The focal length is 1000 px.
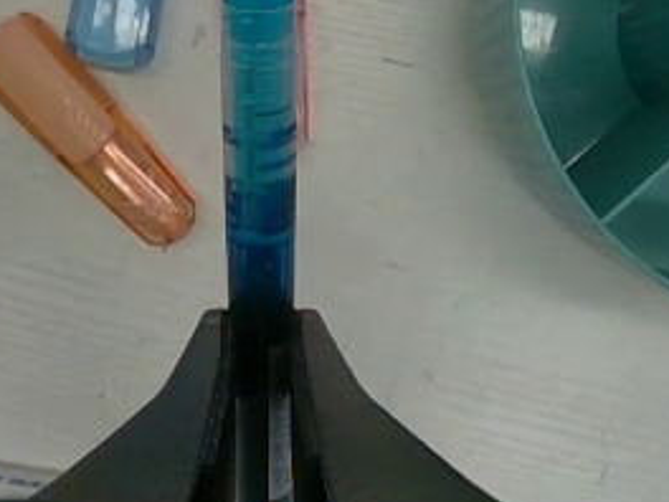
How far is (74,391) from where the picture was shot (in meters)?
0.320

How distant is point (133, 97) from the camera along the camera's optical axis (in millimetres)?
309

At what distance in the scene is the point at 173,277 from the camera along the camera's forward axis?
31.6 centimetres

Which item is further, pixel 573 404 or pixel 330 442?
pixel 573 404

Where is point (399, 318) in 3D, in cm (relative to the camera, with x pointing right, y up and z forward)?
(2.0, -2.1, 31.9)

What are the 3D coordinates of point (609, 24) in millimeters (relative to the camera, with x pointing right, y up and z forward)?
(79, 65, 287)

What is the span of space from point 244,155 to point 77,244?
7.90 inches

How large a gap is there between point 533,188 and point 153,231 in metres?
0.115

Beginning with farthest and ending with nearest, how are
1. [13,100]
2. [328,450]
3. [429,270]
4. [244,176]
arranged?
[429,270] → [13,100] → [244,176] → [328,450]

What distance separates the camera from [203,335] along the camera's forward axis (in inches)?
5.41

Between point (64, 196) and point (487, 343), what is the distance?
0.142 meters

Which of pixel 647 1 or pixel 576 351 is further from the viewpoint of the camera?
pixel 576 351

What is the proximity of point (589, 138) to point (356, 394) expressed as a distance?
19.7 centimetres

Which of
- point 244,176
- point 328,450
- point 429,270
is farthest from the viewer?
point 429,270

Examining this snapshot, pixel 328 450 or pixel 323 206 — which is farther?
pixel 323 206

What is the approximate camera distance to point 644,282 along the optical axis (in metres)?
0.320

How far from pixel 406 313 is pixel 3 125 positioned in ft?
0.462

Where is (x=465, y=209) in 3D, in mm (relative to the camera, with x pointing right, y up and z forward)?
(40, 13, 316)

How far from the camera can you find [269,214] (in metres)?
0.131

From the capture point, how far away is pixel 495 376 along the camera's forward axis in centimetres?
32.2

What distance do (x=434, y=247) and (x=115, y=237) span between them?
10.1 cm

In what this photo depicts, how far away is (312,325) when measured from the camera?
0.143 meters

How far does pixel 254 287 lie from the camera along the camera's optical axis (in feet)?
0.448
